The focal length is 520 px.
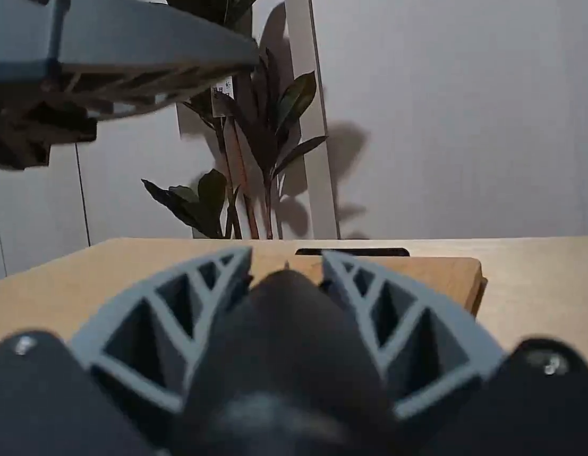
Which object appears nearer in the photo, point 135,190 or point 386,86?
point 386,86

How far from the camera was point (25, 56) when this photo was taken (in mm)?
140

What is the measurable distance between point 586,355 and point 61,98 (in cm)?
30.7

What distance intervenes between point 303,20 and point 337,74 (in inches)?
8.76

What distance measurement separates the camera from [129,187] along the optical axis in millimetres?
2287

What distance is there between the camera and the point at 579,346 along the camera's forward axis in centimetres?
31.4

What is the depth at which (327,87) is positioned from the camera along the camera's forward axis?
1764 millimetres

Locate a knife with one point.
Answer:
[286, 318]

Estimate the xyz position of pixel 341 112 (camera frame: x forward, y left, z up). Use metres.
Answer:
(1.767, -0.167, 0.383)

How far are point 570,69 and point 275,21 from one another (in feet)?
2.894

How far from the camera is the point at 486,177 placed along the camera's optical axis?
5.273 feet

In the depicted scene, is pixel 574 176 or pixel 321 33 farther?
pixel 321 33

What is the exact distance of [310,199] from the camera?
1717 mm

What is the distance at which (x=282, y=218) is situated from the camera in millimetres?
1749

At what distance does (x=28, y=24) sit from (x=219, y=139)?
1516 millimetres

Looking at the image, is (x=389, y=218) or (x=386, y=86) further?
(x=389, y=218)

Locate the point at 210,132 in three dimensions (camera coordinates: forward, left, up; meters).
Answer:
(1.810, 0.298, 0.321)

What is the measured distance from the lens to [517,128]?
1524 millimetres
